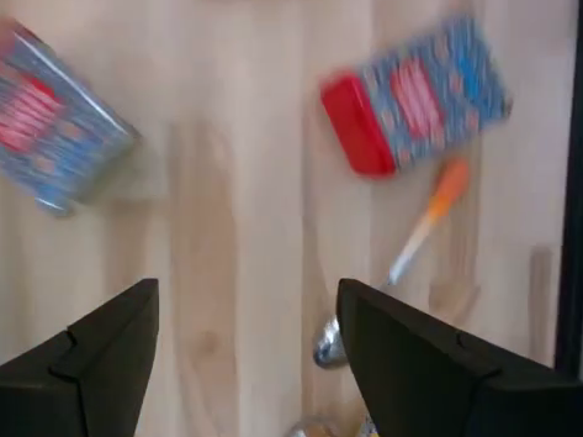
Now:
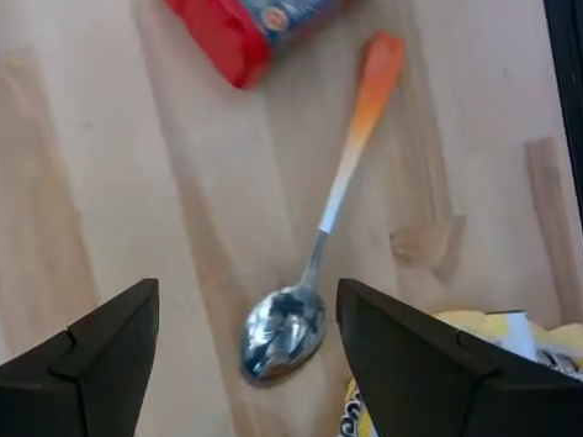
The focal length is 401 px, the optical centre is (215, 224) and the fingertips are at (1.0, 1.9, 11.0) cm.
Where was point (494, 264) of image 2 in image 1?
[493, 324]
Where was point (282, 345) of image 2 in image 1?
[341, 345]
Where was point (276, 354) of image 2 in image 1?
[340, 350]
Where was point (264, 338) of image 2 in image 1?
[332, 339]
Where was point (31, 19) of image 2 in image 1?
[236, 104]
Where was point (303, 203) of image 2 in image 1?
[380, 256]
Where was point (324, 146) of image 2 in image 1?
[402, 223]
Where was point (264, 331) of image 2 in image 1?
[334, 335]
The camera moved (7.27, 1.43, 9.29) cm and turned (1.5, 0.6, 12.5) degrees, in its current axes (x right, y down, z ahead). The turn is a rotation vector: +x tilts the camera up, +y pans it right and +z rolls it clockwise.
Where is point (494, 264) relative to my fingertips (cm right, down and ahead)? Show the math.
In image 1: (493, 324)
Lens distortion: small, but the parallax is too slight for a reliable depth
Estimated depth ~ 19.0 cm
Right of the camera ~ 13.4 cm
Down from the camera ~ 1.9 cm
Offset = (right, down, depth) - fingertips = (13.4, 1.9, 19.0) - (1.0, 1.9, 11.0) = (12.4, 0.0, 8.0) cm
If I closed now, would that point be between the fingertips? no
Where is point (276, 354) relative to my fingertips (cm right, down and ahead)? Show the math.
In image 1: (340, 350)
Lens distortion: small
Corrected for the turn = (340, 350) rotated by (-1.5, -0.6, -12.5) degrees = (362, 331)
Shift in x = 362 - 276 = 86 px
Pixels from centre = 362 - 215 = 147 px
Depth = (focal length * move right - pixels from centre * move ahead) / shift = (401 * 7.27 - 147 * 9.29) / 86 = (2915.27 - 1365.63) / 86 = 1549.64 / 86 = 18.0 cm
Right of the camera = (x - centre x) * depth / focal length = (276 - 215) * 18.0 / 401 = 2.7 cm
Down from the camera = (y - centre y) * depth / focal length = (354 - 224) * 18.0 / 401 = 5.8 cm
Offset = (right, down, depth) - fingertips = (2.7, 5.8, 18.0) - (1.0, 1.9, 11.0) = (1.7, 3.9, 7.0) cm
If I closed now, would that point be between the fingertips? no
